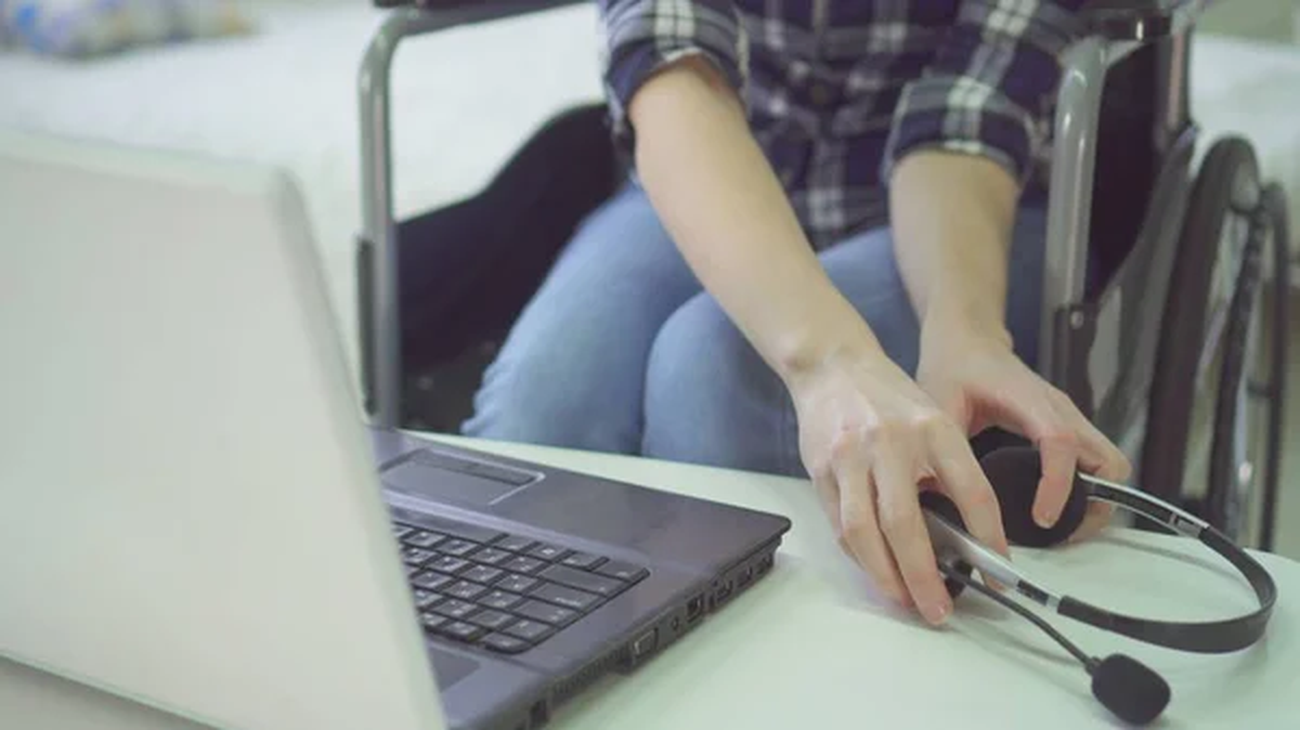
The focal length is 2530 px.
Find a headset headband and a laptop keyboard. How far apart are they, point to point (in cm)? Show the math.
Headset headband: pixel (1099, 618), depth ≈ 128.6 cm
Laptop keyboard: pixel (503, 583), depth ≈ 133.1 cm
Offset across the image ≈ 30.5 cm
Depth offset = 133.1 − 128.6 = 4.5 cm
Total distance = √(offset across the image² + depth offset²) = √(30.5² + 4.5²) = 30.8 cm
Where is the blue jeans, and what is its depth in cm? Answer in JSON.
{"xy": [685, 349], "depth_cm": 170.0}
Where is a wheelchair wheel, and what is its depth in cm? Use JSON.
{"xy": [1220, 354], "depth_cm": 201.9}
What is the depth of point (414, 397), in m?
2.053
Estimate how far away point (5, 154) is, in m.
1.078
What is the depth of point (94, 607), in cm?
119.8
